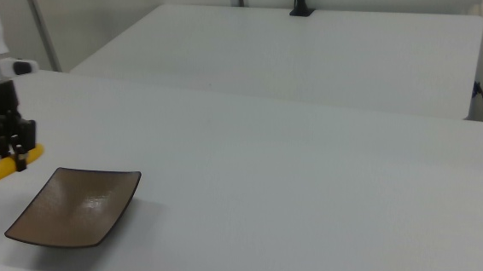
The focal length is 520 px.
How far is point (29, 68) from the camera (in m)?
0.982
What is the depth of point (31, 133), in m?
0.996
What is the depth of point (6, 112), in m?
0.982
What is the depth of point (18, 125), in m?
1.002
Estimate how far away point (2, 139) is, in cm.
101.8
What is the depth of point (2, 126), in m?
0.985
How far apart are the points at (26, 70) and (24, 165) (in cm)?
18.8
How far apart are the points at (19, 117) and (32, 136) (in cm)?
4.4
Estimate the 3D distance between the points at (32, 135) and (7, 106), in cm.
7.1
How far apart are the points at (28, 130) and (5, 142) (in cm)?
8.1
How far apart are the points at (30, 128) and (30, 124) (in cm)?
0.7
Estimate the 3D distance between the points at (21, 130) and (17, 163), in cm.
7.3
